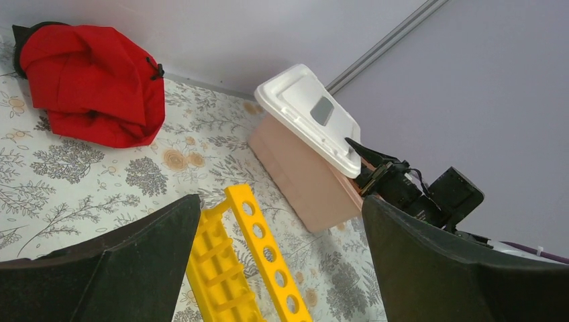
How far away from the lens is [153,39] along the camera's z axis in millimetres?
487

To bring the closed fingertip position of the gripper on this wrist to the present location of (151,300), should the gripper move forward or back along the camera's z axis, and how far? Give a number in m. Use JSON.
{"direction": "back", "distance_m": 0.052}

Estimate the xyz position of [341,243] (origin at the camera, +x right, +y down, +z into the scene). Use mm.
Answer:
(127, 185, 667)

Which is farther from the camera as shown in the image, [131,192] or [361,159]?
[361,159]

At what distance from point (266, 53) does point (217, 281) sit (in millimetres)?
490

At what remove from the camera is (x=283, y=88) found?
0.486 meters

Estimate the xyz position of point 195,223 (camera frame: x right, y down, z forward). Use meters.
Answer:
(-0.045, 0.029, 0.143)

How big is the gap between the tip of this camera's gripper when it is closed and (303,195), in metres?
0.418

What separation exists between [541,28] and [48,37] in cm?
90.6

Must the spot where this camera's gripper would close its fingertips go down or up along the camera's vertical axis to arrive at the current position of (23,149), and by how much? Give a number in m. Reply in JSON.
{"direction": "up", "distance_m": 0.034}

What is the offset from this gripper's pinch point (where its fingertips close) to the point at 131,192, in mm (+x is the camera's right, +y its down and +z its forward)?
(-197, 18, 219)

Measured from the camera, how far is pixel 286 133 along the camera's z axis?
0.513 meters

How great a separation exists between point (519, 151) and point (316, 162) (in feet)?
1.657

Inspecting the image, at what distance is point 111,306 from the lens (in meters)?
0.074

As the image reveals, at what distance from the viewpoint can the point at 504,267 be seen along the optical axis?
55mm

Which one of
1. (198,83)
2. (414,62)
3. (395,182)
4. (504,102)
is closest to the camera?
(395,182)

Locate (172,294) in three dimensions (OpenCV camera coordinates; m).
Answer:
(-0.046, 0.052, 0.114)

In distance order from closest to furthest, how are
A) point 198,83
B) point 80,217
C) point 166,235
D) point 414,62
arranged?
point 166,235 < point 80,217 < point 198,83 < point 414,62

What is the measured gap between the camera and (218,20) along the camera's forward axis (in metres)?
0.509

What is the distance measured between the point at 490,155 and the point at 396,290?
0.734m

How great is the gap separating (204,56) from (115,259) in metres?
0.562

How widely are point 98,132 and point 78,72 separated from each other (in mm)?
75

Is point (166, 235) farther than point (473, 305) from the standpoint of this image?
Yes

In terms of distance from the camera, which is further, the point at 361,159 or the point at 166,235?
the point at 361,159

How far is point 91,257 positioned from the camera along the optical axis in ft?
0.230

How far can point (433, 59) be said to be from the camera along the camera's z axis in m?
0.755

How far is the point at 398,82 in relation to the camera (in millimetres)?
806
